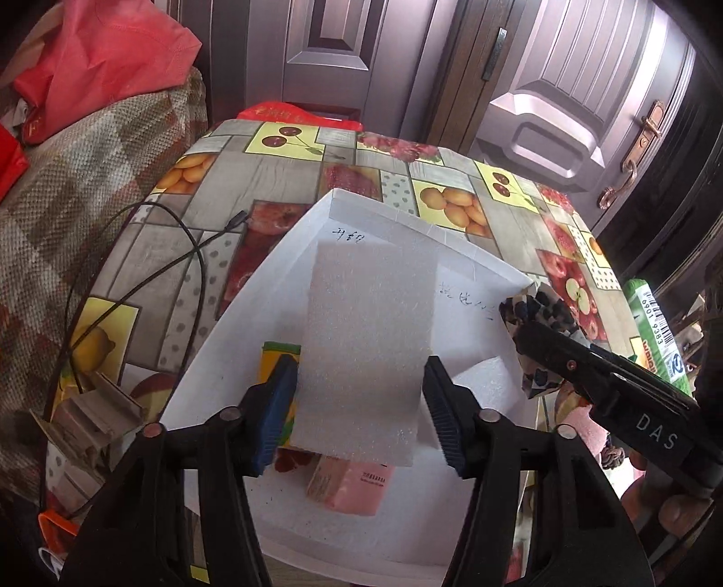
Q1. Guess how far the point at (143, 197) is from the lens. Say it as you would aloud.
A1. Three hundred twenty-six millimetres.

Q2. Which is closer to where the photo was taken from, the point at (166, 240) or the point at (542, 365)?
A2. The point at (542, 365).

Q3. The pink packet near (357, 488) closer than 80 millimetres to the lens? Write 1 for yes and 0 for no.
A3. 0

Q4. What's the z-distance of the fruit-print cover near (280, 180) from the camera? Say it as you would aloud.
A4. Three hundred twenty-eight millimetres.

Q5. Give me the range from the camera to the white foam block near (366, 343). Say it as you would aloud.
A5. Ninety-three millimetres.

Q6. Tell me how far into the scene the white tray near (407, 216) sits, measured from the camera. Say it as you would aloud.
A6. Two hundred seventy-five millimetres.

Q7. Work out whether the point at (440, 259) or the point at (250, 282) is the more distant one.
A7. The point at (440, 259).

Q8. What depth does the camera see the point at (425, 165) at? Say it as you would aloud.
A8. Four hundred seventeen millimetres.

